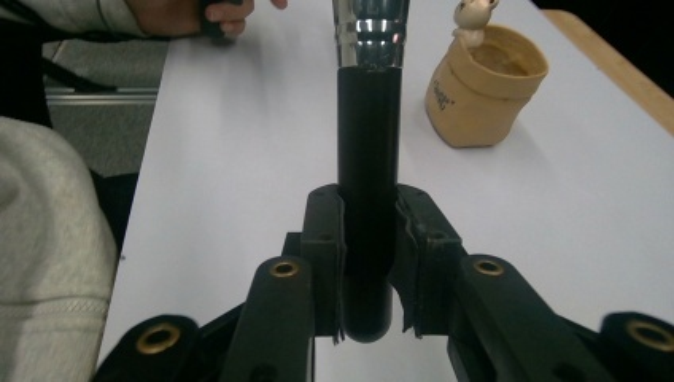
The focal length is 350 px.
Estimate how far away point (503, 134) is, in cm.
29.5
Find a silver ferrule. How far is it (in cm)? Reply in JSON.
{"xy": [371, 40], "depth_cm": 7.4}
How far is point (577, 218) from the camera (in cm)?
27.3
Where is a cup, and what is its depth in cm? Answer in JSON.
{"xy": [487, 77], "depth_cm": 24.8}
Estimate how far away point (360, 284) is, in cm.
8.9
